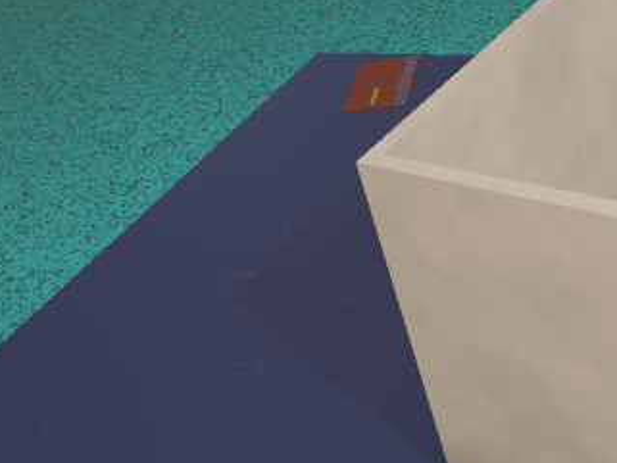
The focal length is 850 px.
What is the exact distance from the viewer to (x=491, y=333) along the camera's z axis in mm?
288

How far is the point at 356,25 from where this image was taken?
249.5 cm

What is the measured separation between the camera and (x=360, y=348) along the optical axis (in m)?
0.46

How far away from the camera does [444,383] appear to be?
1.076ft

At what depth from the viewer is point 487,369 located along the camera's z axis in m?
0.30

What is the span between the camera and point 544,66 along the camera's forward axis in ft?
1.13

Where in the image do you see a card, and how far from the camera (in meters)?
(383, 83), 0.704 meters

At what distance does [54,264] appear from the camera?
188.8 centimetres

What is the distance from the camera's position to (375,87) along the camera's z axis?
0.70 metres
